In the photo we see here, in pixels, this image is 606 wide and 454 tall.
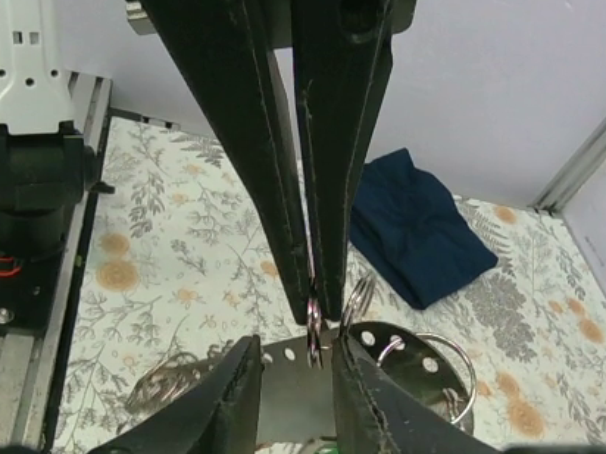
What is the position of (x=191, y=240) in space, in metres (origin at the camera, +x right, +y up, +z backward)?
(-0.119, -0.015, -0.617)

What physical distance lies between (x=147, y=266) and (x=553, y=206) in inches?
28.25

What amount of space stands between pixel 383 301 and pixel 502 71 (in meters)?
0.388

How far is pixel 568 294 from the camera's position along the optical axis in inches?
31.35

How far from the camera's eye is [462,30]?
76.7cm

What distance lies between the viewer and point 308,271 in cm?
14.3

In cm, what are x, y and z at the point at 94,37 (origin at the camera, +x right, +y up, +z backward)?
(-25.5, 23.1, -72.1)

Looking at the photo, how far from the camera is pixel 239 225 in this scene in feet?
2.165

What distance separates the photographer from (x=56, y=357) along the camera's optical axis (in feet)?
1.568

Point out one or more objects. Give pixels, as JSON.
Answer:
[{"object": "grey fob", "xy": [296, 409]}]

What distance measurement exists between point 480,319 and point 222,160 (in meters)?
0.373

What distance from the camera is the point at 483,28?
0.768 meters

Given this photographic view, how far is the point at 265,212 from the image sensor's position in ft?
0.430

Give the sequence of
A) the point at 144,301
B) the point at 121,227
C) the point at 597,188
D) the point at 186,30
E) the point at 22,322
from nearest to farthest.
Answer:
the point at 186,30 → the point at 22,322 → the point at 144,301 → the point at 121,227 → the point at 597,188

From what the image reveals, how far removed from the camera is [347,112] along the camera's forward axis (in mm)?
118

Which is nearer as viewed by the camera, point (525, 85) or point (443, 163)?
point (525, 85)

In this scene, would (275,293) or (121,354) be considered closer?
(121,354)

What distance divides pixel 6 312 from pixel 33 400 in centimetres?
8.3
